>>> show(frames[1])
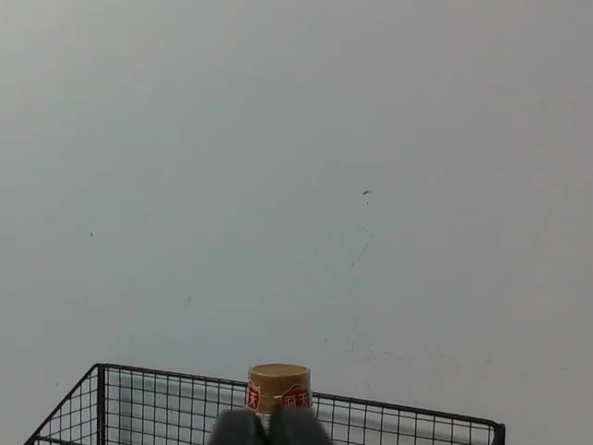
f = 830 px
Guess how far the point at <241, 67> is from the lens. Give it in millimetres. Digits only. 664
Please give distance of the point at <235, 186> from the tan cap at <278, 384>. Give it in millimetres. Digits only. 274
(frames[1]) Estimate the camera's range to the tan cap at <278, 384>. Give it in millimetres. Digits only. 430
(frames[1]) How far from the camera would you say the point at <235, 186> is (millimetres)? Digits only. 677
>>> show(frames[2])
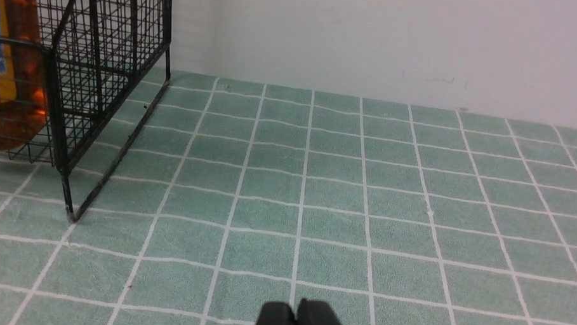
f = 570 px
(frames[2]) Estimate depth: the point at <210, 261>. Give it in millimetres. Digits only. 370
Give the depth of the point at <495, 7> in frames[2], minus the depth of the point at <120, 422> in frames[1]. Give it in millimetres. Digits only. -212
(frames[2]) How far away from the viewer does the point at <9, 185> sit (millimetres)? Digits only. 413
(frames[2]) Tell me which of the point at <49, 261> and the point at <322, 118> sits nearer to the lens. point at <49, 261>
